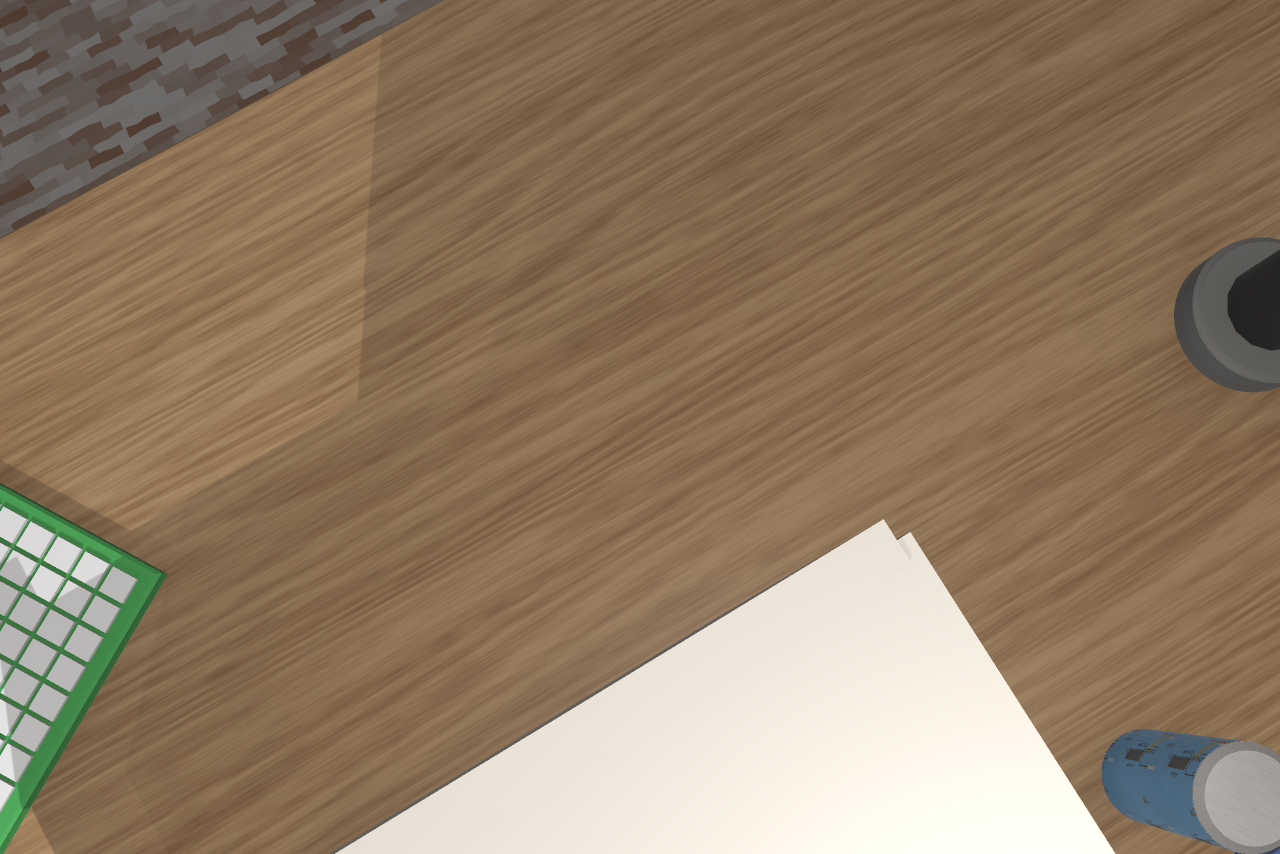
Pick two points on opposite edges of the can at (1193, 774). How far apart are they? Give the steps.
Physical size ≈ 5.0 cm
Edge pixels: (1186, 836), (1199, 736)
Apparent size = √((1199 - 1186)² + (836 - 736)²) = 101 px
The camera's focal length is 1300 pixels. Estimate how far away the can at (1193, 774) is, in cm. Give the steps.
Depth = focal length · physical size / apparent size = 1300 · 5.0 / 101 = 64.4 cm
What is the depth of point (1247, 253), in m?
0.78
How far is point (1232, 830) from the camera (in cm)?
62.4
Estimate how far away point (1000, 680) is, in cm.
27.0
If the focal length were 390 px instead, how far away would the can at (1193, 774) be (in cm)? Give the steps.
Depth = focal length · physical size / apparent size = 390 · 5.0 / 101 = 19.3 cm
